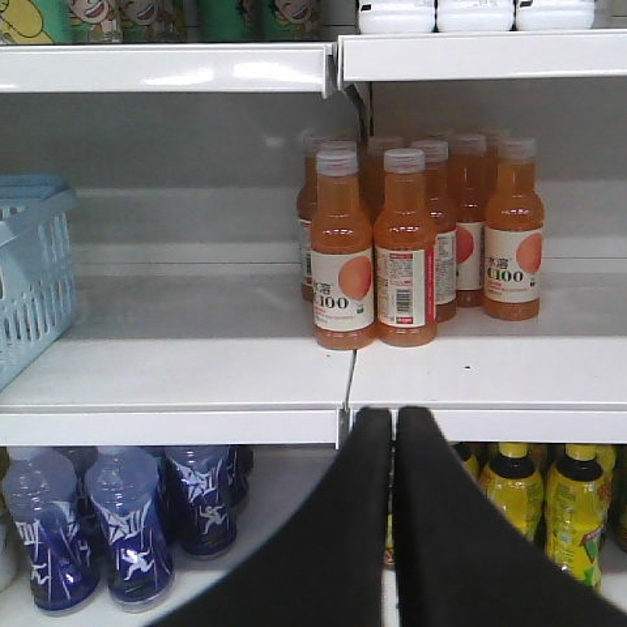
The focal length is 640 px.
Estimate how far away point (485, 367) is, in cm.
62.6
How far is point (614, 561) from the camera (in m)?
0.781
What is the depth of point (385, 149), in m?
0.677
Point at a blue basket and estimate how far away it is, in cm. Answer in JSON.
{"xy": [25, 268], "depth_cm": 61.6}
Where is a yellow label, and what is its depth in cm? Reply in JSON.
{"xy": [574, 512], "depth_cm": 66.8}
